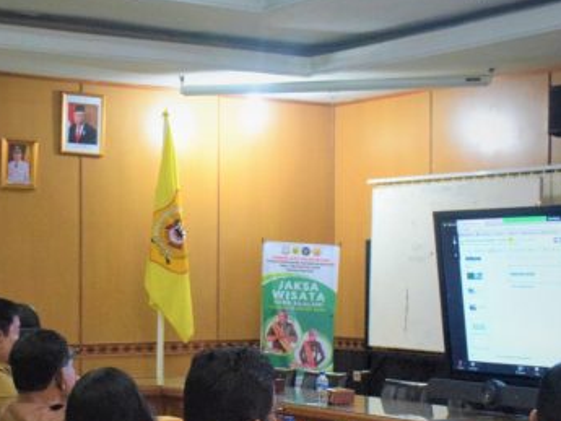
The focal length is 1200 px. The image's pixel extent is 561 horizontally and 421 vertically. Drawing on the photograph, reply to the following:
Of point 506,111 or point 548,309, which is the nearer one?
point 548,309

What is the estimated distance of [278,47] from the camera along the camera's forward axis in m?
7.92

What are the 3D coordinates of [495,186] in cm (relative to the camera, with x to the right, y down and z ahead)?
(139, -16, 787)

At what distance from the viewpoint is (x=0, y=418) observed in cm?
389

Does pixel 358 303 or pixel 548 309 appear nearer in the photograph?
pixel 548 309

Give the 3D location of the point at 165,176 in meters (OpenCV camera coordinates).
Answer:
(-0.81, -0.24, 8.39)

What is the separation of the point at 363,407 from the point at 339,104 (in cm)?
405

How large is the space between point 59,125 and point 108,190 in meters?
0.58

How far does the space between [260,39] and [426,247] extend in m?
1.86

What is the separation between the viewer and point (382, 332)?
8.60 meters

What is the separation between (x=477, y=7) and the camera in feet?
22.3

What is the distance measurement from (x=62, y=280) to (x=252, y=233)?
1.60 m

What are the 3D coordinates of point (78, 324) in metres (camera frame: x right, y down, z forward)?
(-1.41, 0.79, 8.31)

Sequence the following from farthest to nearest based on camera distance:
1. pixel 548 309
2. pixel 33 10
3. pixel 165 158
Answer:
pixel 165 158
pixel 33 10
pixel 548 309

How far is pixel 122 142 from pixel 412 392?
3.31 meters

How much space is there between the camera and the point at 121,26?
7276 mm

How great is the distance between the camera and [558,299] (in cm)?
535

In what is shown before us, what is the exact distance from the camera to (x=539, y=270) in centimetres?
542

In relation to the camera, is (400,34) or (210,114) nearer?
(400,34)

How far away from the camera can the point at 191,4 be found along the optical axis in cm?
661

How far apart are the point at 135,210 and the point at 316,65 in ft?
5.54

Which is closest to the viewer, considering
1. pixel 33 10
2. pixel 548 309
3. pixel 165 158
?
pixel 548 309

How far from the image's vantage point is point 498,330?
560cm
